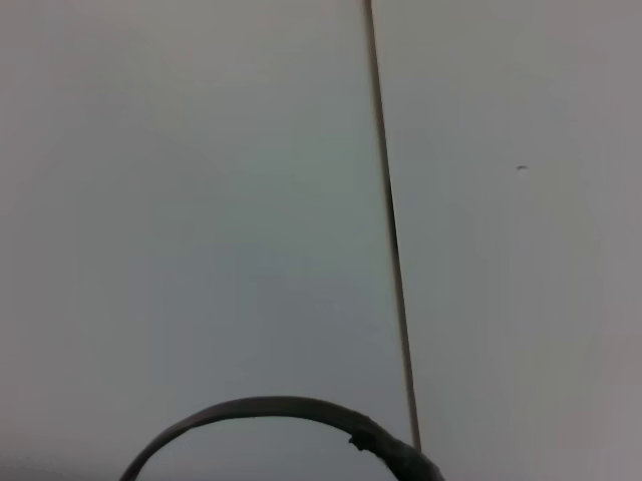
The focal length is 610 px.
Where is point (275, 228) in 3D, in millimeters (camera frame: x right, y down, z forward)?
(-35, -9, 400)

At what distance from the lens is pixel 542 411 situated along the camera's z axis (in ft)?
1.188

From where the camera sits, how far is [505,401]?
0.369 m

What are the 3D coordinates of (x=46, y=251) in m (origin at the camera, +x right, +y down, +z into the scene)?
(-0.215, 0.007, 0.468)

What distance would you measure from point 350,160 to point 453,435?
0.184m

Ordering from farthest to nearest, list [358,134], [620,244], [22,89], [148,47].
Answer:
[22,89]
[148,47]
[358,134]
[620,244]

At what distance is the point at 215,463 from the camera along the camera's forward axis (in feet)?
1.470

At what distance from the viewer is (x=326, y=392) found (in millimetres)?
408

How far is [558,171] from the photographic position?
1.112 feet

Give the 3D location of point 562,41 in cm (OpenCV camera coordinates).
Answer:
(12.5, -10.7, 32.8)

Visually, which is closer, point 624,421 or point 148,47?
point 624,421

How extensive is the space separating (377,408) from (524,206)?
0.522ft

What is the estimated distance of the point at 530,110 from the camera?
1.110 feet

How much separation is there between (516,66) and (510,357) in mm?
168

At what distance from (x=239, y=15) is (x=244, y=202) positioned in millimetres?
118

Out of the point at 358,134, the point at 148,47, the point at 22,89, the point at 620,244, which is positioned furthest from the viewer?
the point at 22,89

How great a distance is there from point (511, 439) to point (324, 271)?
0.153m

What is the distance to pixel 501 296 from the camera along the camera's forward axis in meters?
0.359

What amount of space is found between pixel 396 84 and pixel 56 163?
10.21 inches

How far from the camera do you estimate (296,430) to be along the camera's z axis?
0.423m

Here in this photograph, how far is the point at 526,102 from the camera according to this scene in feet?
1.110

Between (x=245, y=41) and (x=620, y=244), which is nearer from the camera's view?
(x=620, y=244)

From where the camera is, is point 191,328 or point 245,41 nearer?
point 245,41
